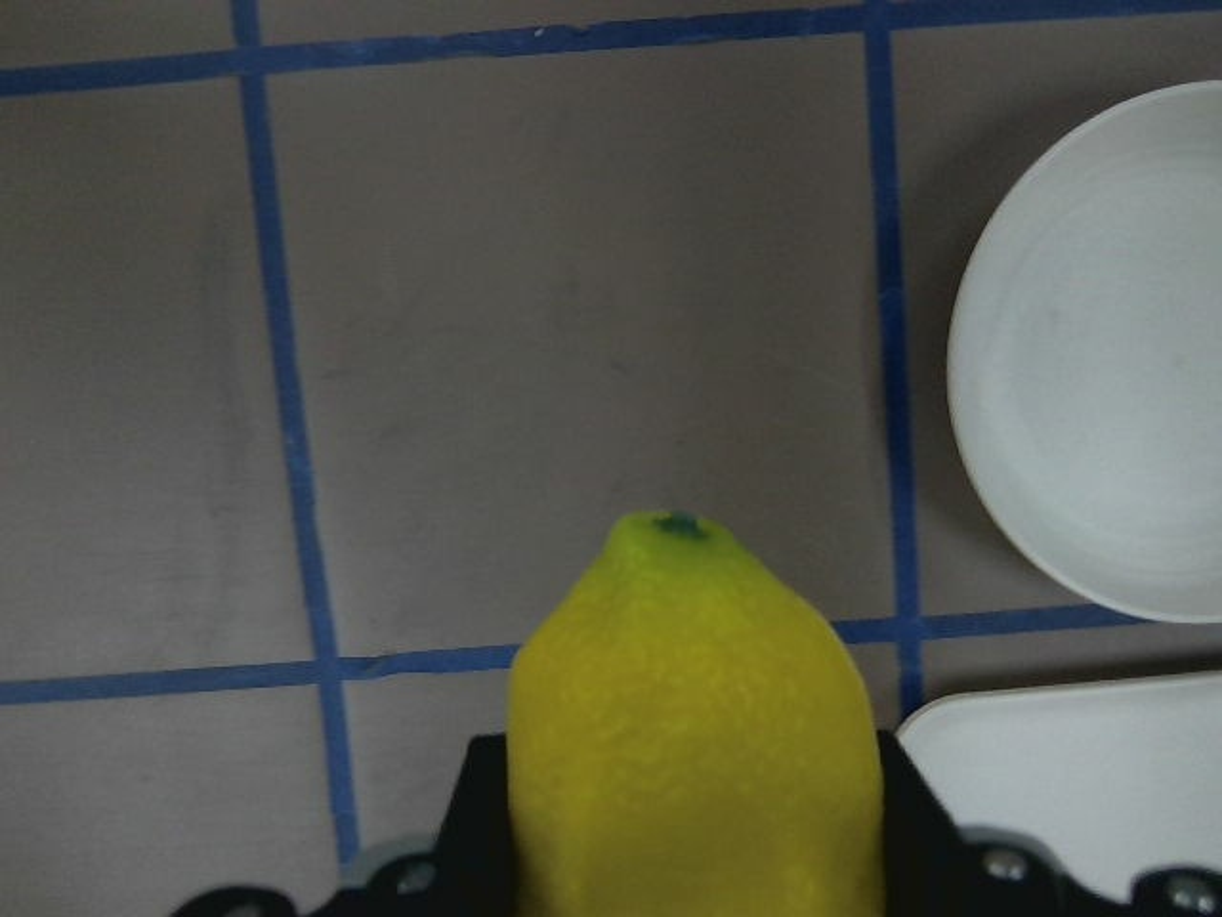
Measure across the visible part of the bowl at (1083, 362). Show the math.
Actual size ≈ 17.0 cm
Edge pixels: (1084, 125), (1084, 595)
Size in the image = 595 − 125 = 470 px
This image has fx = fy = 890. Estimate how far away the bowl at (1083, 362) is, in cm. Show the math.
Distance from the camera = focal length × actual size / size in the image = 890 × 17.0 / 470 = 32.2 cm
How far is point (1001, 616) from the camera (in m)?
0.363
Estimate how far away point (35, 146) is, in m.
0.337
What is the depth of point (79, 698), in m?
0.365
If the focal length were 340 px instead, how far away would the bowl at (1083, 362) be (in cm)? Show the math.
Distance from the camera = focal length × actual size / size in the image = 340 × 17.0 / 470 = 12.3 cm
